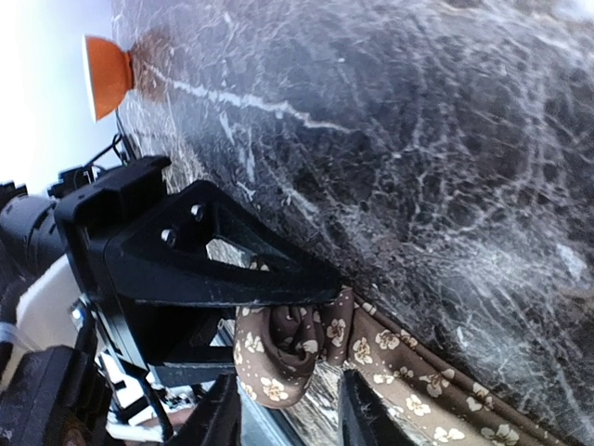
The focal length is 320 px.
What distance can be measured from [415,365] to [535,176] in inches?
2.81

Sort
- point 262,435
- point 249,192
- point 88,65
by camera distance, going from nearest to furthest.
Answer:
point 249,192 < point 88,65 < point 262,435

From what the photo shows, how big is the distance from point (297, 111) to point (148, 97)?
0.24 m

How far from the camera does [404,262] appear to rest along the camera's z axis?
0.09m

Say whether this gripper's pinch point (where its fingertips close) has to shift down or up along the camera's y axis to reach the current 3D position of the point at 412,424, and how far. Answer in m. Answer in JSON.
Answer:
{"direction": "down", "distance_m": 0.024}

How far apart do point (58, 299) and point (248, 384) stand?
8.0 centimetres

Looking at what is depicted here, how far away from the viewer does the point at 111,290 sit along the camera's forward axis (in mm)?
102

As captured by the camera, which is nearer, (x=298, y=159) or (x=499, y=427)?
(x=499, y=427)

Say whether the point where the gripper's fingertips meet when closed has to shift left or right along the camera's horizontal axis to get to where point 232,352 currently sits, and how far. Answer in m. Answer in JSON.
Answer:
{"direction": "left", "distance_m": 0.024}

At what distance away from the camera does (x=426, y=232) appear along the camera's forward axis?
81 mm

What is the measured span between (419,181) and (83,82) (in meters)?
0.65

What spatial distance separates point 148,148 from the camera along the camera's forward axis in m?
0.36

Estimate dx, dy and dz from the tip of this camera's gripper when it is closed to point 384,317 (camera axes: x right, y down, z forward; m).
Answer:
(0.033, -0.019, 0.011)

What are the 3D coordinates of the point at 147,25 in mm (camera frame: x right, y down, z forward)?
(-131, -183, 235)

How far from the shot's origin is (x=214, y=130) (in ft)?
0.57

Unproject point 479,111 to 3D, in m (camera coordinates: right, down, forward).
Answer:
(0.042, -0.024, 0.058)

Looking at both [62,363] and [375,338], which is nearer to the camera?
[62,363]

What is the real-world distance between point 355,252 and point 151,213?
7.8 centimetres

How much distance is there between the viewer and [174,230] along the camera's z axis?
11.4 cm

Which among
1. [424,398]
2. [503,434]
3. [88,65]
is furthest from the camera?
[88,65]

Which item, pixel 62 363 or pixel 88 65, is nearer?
pixel 62 363

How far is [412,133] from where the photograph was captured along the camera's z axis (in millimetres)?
75

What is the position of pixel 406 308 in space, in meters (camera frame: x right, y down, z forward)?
(0.038, 0.027, 0.095)

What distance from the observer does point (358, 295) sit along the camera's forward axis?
114 mm

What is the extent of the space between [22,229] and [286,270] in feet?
0.48

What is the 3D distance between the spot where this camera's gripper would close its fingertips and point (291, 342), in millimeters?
19

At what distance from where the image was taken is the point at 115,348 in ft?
0.42
